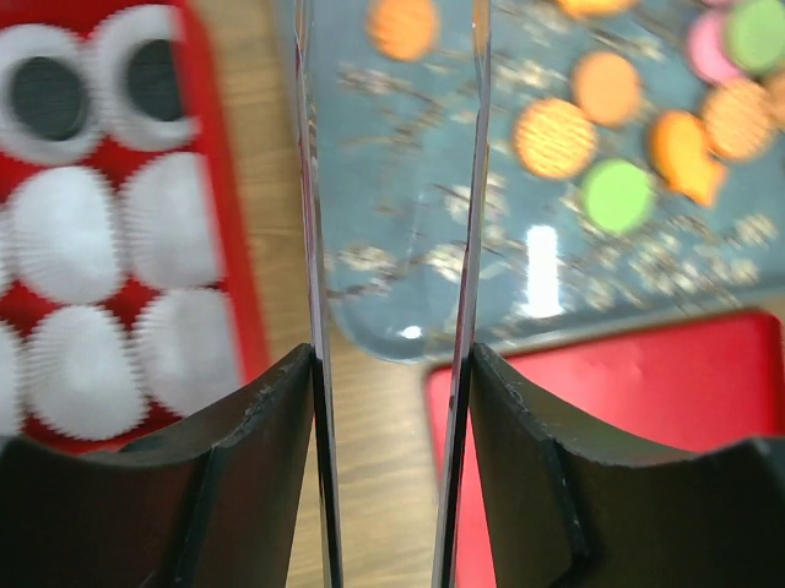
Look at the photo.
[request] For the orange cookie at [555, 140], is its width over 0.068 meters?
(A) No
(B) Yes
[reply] (A) No
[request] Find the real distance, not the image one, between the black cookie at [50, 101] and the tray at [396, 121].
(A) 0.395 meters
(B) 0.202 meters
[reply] (B) 0.202 meters
